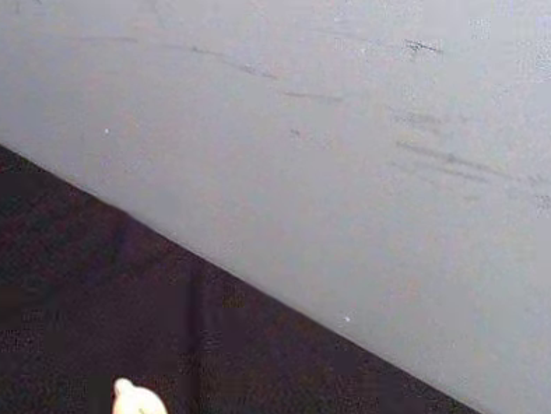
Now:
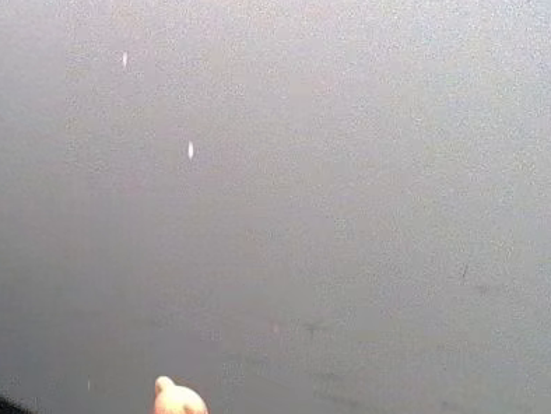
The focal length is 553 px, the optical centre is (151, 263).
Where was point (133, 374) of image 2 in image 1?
[161, 117]
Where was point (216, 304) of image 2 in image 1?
[283, 17]
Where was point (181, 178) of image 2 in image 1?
out of view
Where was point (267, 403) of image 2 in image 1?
[328, 155]
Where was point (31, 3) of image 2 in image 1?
out of view
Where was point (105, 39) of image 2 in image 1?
out of view
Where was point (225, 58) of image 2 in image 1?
out of view
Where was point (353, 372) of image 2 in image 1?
[459, 114]
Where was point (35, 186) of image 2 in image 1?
out of view
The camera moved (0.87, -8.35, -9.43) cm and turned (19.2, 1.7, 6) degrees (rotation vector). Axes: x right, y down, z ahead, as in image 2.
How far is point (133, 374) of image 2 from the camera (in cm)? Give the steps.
Same point in image 1: (161, 117)
Lens distortion: small
With the camera's turn undone = (161, 117) rotated by (-19.2, -1.7, -6) degrees = (139, 306)
Shift in y = 306 - 374 = -68 px
Pixels from centre = 306 - 263 = 43 px
Depth = (focal length × move down - pixels from centre × move ahead) / shift = (553 × (-8.35) - 43 × (-9.43)) / (-68) = (-4617.55 - (-405.49)) / (-68) = -4212.06 / (-68) = 61.9 cm
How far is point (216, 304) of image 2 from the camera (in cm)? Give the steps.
Same point in image 1: (283, 17)
Lens distortion: small
With the camera's turn undone = (283, 17) rotated by (-19.2, -1.7, -6) degrees = (240, 207)
Shift in y = 207 - 304 = -97 px
Pixels from centre = 207 - 263 = -56 px
Depth = (focal length × move down - pixels from centre × move ahead) / shift = (553 × (-8.35) - (-56) × (-9.43)) / (-97) = (-4617.55 - 528.08) / (-97) = -5145.63 / (-97) = 53.0 cm
